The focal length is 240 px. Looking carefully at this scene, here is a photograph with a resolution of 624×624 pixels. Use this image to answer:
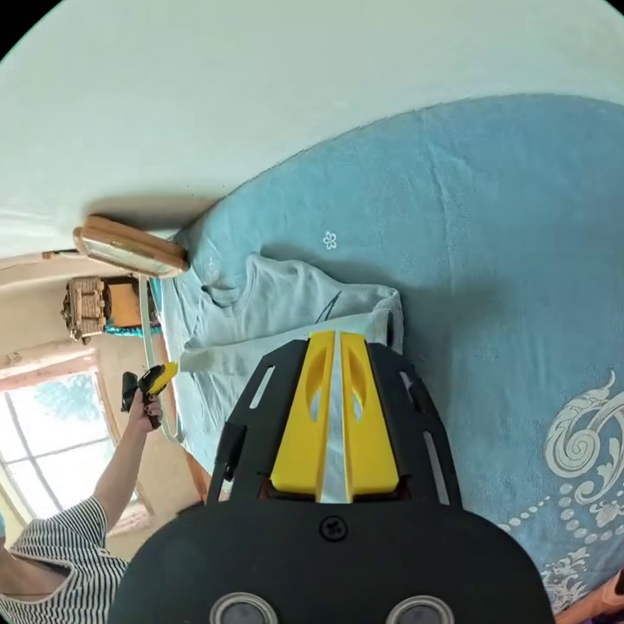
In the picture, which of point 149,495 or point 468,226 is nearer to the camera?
point 468,226

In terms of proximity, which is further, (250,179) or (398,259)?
(250,179)

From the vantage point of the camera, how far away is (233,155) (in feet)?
1.63

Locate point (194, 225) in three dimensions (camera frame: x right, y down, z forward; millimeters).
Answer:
(-479, -356, 906)

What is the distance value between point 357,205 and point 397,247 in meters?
0.11

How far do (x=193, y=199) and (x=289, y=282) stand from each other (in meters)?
0.53

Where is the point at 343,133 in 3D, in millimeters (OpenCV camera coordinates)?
(52, -351, 403)

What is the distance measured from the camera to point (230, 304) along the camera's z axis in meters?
0.71

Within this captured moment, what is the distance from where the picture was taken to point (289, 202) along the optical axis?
1.653 feet

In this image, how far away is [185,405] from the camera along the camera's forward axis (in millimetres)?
1239

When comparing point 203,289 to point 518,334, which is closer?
point 518,334

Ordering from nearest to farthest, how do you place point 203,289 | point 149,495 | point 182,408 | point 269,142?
point 269,142, point 203,289, point 182,408, point 149,495

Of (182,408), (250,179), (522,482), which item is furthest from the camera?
(182,408)

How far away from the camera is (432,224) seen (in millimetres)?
308

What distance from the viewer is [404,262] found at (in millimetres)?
346

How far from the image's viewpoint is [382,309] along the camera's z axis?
34.2 centimetres

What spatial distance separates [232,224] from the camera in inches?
26.90

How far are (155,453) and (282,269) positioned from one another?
17.234ft

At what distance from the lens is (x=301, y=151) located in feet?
1.59

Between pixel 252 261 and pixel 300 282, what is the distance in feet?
0.51

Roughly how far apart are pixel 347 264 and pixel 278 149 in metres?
0.32

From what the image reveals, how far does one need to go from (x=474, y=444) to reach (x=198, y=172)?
2.771 ft

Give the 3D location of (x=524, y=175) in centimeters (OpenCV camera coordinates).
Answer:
(26.6, -19.0, 20.9)
